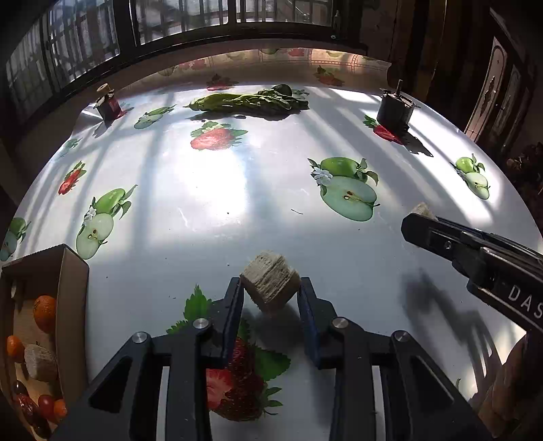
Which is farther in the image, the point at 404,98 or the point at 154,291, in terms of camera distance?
the point at 404,98

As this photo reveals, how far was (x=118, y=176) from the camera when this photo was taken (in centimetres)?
21.1

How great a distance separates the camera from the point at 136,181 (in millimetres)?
201

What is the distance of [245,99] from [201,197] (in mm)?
198

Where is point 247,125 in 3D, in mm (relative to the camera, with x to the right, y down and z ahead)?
(-32, -144, 264)

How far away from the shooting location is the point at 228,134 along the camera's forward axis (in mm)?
248

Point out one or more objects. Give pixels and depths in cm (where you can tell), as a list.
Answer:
- small red jar [108,103]
- dark metal can [395,108]: 24.7 cm
- chunk [423,209]: 11.6 cm
- table [210,189]: 18.9 cm
- cardboard box [73,299]

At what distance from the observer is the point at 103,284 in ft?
0.433

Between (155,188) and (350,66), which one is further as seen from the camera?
(350,66)

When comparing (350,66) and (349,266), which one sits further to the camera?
(350,66)

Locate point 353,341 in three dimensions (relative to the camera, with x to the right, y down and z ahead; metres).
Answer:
(0.029, 0.040, 0.062)

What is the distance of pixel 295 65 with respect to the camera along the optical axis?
39.8 cm

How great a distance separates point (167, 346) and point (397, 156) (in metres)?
0.304

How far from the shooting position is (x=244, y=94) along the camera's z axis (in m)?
0.282

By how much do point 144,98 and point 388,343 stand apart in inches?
24.71

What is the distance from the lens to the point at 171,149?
0.235m

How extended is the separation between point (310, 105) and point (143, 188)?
0.291 metres

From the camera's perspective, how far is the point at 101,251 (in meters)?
0.150
